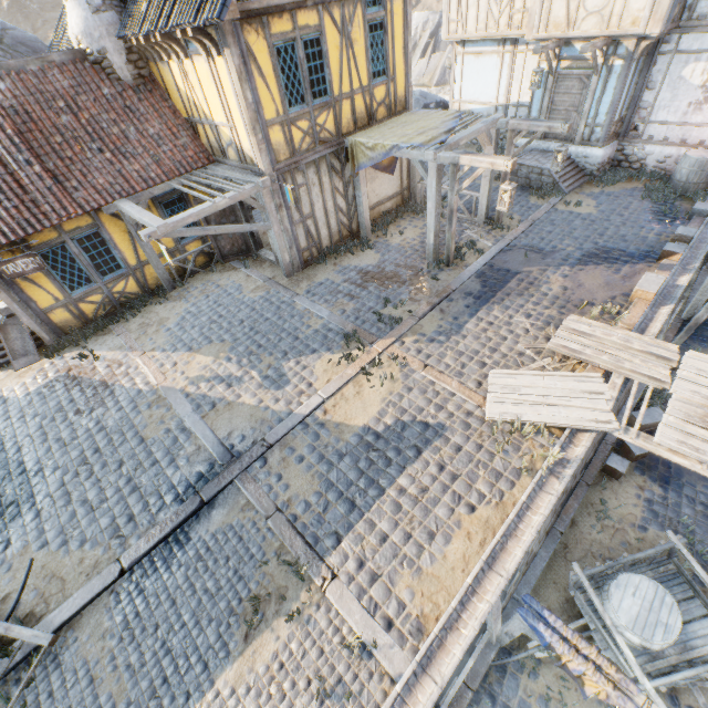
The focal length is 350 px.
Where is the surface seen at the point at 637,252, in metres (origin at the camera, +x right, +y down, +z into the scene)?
(7.67, -2.74, 9.57)

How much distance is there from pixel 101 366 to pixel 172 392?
2.60m

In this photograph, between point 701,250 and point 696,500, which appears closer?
point 696,500

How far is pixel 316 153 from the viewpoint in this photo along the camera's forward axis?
31.7 ft

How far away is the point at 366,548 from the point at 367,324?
5149mm

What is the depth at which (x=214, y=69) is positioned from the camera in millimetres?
8023

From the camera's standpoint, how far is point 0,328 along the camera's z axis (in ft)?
32.0

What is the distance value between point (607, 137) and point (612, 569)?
43.8 feet

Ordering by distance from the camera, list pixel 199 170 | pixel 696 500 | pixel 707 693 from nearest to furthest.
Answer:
pixel 707 693
pixel 696 500
pixel 199 170

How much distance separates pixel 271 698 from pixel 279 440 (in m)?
3.61

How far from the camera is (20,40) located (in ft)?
45.5

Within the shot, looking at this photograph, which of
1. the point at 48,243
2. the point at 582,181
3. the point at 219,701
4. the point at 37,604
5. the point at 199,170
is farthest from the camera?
the point at 582,181

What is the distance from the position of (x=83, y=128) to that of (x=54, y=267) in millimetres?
3667

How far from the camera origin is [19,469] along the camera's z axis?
7.21 meters

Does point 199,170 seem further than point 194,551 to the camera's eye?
Yes

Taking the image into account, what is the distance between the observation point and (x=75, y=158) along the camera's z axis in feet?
29.6

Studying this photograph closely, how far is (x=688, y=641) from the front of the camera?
592 centimetres

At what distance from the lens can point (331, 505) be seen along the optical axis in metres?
5.88

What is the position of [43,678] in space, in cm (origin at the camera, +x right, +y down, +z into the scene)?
(-418, 438, 477)

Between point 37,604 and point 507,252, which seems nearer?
point 37,604

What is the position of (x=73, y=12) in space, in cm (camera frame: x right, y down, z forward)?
(-699, -851, 883)

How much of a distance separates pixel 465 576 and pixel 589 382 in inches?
166

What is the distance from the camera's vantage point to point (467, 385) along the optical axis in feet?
23.7
